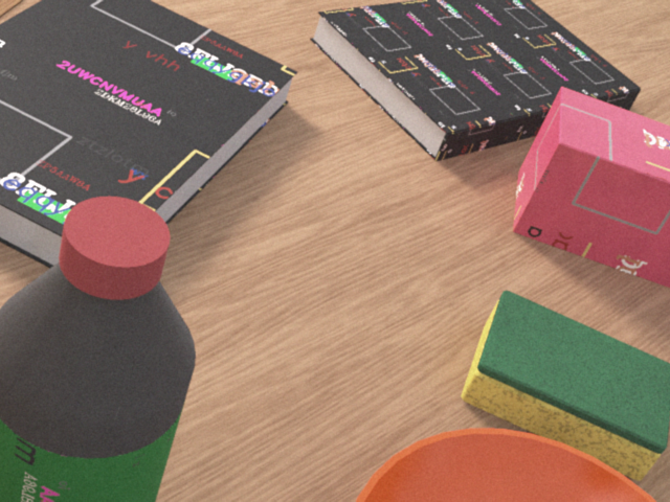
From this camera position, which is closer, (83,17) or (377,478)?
(377,478)

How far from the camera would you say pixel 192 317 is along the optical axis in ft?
1.67

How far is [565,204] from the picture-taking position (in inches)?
24.30

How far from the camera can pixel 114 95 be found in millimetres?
585

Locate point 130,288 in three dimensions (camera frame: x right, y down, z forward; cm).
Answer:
(-5.8, 1.1, 29.9)

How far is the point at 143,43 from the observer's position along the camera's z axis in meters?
0.63

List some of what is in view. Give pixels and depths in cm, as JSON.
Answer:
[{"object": "box", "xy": [641, 196], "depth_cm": 60.4}, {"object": "sponge", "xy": [572, 385], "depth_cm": 50.7}, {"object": "bottle", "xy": [86, 368], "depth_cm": 30.6}, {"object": "book", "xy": [466, 68], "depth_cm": 72.6}]

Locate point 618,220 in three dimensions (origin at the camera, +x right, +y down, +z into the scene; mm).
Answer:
(167, -18, 617)

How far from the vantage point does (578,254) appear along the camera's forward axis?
0.64 meters

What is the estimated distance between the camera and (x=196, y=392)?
47.6 cm

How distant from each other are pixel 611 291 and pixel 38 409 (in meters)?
0.40

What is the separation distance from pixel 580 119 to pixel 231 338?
255 millimetres

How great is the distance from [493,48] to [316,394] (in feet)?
1.19

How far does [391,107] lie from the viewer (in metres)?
0.69

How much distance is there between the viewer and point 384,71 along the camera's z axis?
0.69 metres

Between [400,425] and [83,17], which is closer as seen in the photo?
[400,425]

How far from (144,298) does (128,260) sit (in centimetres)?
2.0
